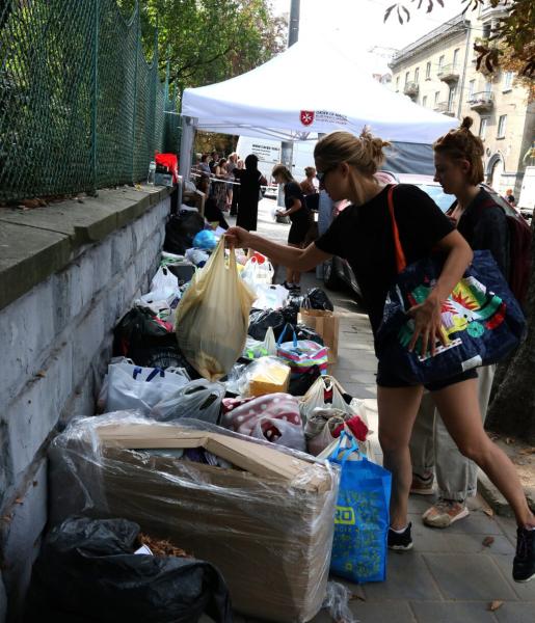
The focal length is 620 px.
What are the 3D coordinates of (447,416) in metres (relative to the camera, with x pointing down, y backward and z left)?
(0.46, -2.71, -0.79)

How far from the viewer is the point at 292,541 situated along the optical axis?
2277 mm

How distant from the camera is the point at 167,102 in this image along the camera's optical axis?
11.7 metres

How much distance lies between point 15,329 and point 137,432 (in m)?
0.85

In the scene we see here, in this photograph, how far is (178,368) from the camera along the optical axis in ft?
12.4

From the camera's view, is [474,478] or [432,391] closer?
[432,391]

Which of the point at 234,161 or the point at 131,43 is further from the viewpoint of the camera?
the point at 234,161

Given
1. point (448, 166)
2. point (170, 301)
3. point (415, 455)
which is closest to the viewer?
point (448, 166)

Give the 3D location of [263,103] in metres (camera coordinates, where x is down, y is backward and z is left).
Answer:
(-2.74, -8.09, 0.05)

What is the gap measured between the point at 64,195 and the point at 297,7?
13831 mm

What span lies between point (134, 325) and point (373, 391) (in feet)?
7.62

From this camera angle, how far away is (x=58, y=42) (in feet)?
9.66

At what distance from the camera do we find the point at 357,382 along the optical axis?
5641 mm

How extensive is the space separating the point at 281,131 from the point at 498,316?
1175 cm

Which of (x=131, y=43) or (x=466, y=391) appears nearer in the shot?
(x=466, y=391)

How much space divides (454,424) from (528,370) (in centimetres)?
174

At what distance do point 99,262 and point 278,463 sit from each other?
5.13 ft

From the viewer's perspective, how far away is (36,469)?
7.55ft

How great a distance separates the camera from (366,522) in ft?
8.91

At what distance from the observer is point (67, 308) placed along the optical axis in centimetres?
259

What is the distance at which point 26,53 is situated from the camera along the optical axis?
8.20 feet

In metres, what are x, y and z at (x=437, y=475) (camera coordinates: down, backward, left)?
(0.90, -3.38, -0.94)

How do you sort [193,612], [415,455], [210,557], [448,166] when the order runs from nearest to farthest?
[193,612], [210,557], [448,166], [415,455]
